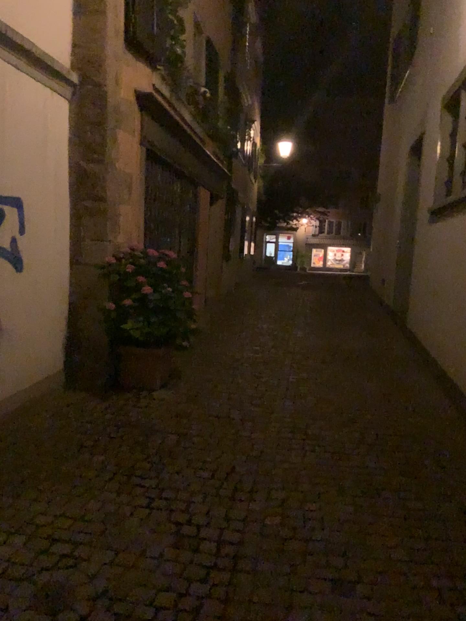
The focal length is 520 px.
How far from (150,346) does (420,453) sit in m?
2.47

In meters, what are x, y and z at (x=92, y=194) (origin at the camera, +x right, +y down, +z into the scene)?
(-1.22, -0.96, 4.49)

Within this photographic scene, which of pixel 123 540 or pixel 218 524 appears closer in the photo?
pixel 123 540

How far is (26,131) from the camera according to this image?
3.75 m

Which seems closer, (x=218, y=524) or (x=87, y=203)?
(x=218, y=524)

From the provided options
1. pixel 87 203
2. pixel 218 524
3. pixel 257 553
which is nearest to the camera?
pixel 257 553

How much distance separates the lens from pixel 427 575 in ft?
7.58

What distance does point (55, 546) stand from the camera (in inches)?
96.6

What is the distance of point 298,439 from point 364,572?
1489 mm

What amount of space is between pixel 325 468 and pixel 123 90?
3.68 meters

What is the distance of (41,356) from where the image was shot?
4.24 m

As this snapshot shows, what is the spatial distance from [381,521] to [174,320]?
2.56m

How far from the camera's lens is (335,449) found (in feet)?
11.9

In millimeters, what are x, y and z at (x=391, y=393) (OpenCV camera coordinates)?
(1485, 836, 4820)

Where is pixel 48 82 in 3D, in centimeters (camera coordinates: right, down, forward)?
(-141, -170, 396)

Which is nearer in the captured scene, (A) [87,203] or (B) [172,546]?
(B) [172,546]

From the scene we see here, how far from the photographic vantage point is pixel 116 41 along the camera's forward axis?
4.53 meters

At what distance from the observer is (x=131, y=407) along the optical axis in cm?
427

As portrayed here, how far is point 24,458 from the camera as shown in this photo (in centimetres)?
324

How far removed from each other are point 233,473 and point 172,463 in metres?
0.40

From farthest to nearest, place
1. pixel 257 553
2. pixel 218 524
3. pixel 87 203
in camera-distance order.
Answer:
pixel 87 203 > pixel 218 524 > pixel 257 553

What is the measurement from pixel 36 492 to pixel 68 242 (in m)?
2.23

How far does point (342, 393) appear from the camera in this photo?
480 cm
